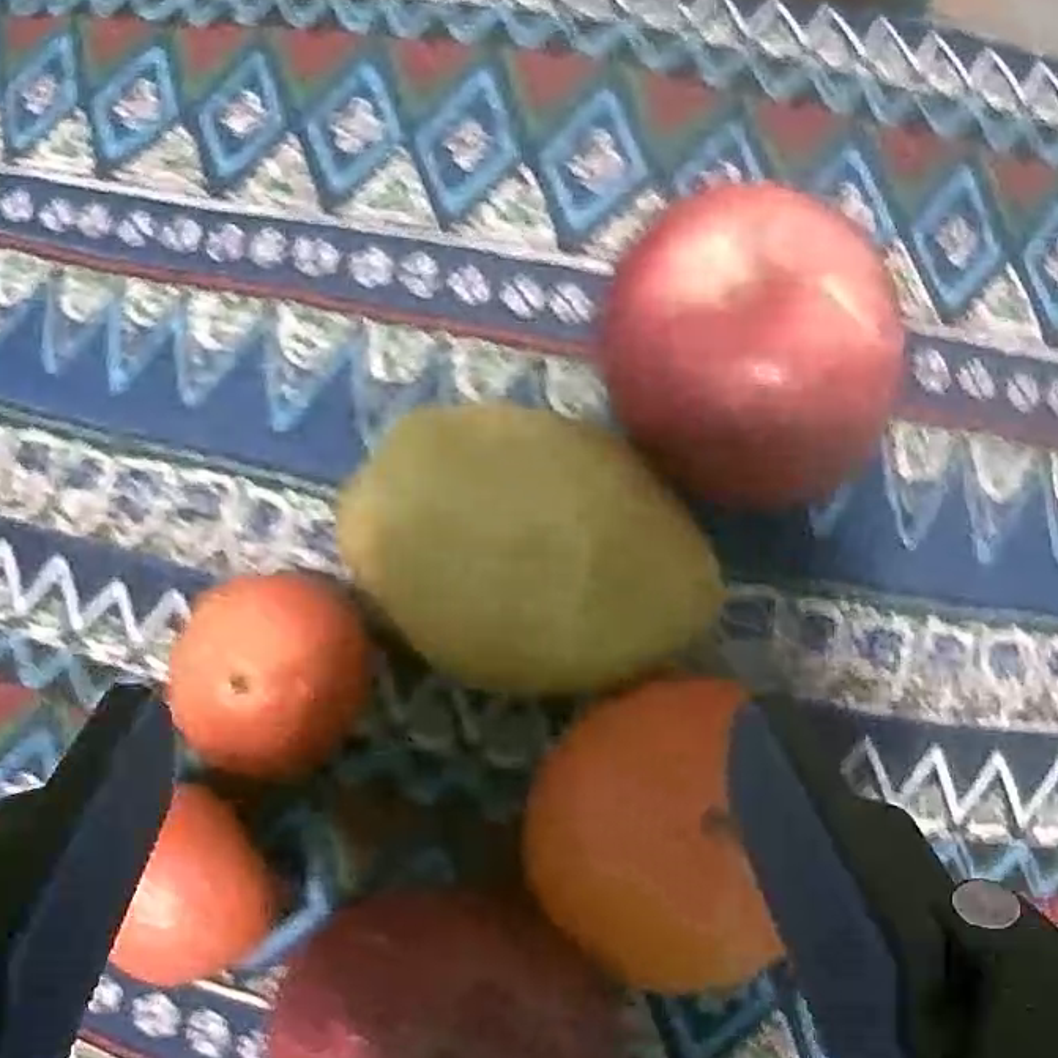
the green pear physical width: 62 millimeters
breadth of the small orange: 44 millimeters
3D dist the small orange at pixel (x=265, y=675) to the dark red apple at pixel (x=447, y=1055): 85 millimeters
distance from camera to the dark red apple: 149 millimeters
